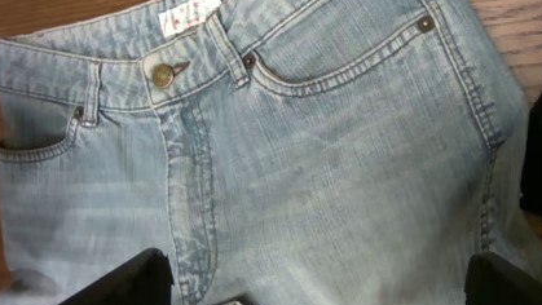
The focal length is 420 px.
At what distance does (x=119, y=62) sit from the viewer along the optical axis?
12.90 inches

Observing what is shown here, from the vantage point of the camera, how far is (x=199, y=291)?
0.309 m

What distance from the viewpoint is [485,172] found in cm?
21.5

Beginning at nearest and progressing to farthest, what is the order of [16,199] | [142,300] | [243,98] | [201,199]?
1. [142,300]
2. [243,98]
3. [201,199]
4. [16,199]

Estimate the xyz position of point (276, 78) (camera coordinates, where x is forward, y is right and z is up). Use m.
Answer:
(0.267, 0.004, 0.048)

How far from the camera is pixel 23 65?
1.225 ft

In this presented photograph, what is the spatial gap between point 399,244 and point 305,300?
7.4 centimetres

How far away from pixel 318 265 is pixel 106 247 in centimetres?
17.8

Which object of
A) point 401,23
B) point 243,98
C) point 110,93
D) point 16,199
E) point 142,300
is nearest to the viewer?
point 142,300

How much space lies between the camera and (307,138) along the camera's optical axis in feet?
0.863

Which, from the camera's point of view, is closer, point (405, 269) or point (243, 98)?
point (405, 269)

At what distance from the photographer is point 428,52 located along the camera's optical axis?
0.223 metres

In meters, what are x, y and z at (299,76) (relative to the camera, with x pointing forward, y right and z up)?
(0.262, 0.019, 0.048)

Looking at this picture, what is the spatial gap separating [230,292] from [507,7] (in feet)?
0.823

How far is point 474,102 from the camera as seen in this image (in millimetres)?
215

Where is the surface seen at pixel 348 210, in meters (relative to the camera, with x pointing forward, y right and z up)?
(0.253, 0.047, -0.034)

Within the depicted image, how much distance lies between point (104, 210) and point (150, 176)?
0.056m

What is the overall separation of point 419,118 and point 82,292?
195 mm

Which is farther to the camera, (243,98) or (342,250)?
(243,98)

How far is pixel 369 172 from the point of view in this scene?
0.803 feet

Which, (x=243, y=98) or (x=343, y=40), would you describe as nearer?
(x=343, y=40)

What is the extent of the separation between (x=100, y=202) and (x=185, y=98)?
11.6cm

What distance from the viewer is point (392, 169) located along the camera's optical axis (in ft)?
0.781
